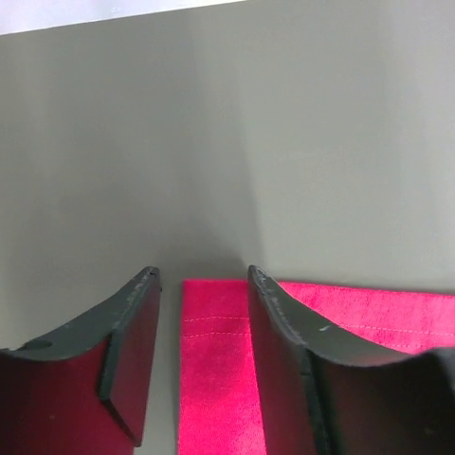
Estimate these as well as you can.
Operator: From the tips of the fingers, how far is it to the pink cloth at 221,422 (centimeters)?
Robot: 6.1 cm
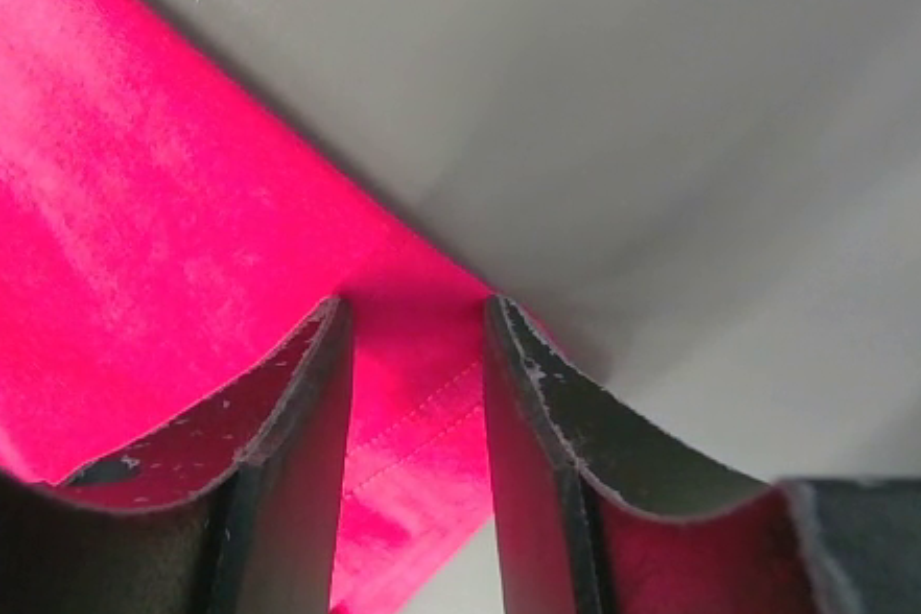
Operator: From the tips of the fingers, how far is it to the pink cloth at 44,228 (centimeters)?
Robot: 7.0 cm
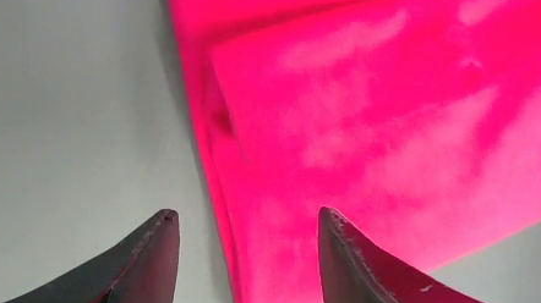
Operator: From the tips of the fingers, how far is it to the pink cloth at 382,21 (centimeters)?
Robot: 11.4 cm
